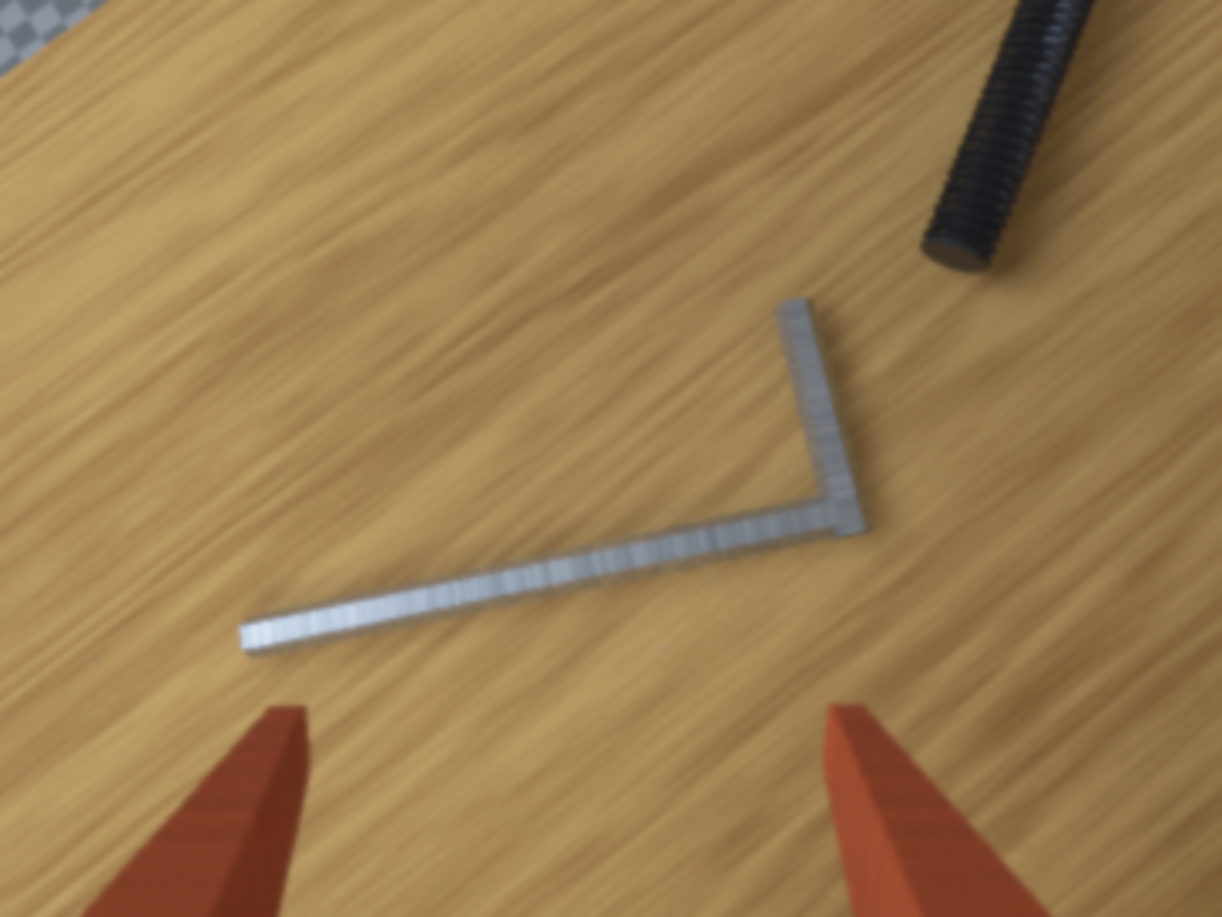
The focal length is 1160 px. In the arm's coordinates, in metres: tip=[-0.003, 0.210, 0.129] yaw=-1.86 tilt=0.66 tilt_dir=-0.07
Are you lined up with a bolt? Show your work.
Bolt: at (1045, 31)
Going straight down, the gripper lands at: (636, 695)
Gap right in the image ≈ 0.058 m
Gap up in the image ≈ 0.086 m
Image right, in the arm's axes = (cos(yaw), sin(yaw)) = (cos(-1.86), sin(-1.86)) = (-0.285, -0.958)
Image up, in the arm's axes = (-sin(yaw), cos(yaw)) = (0.958, -0.285)
Move = gap right × image right + gap up × image up = 0.058 × (-0.285, -0.958) + 0.086 × (0.958, -0.285) = (0.066, -0.080) m
Target = tip + move = (-0.003, 0.210) + (0.066, -0.080) = (0.063, 0.130) m
Length of the move = √(0.066² + (-0.080)²) = 0.104 m
Lined up (within 0.02 m)? 0.104 ≥ 0.02, so no
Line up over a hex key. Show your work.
Hex key: at (629, 552)
Going straight down, the gripper lands at: (636, 695)
Gap right in the image ≈ 0.000 m
Gap up in the image ≈ 0.018 m
Image right, in the arm's axes = (cos(yaw), sin(yaw)) = (cos(-1.86), sin(-1.86)) = (-0.285, -0.958)
Image up, in the arm's axes = (-sin(yaw), cos(yaw)) = (0.958, -0.285)
Move = gap right × image right + gap up × image up = 0.000 × (-0.285, -0.958) + 0.018 × (0.958, -0.285) = (0.017, -0.005) m
Target = tip + move = (-0.003, 0.210) + (0.017, -0.005) = (0.014, 0.205) m
Length of the move = √(0.017² + (-0.005)²) = 0.018 m
Lined up already (within 0.02 m)? 0.018 < 0.02, so yes
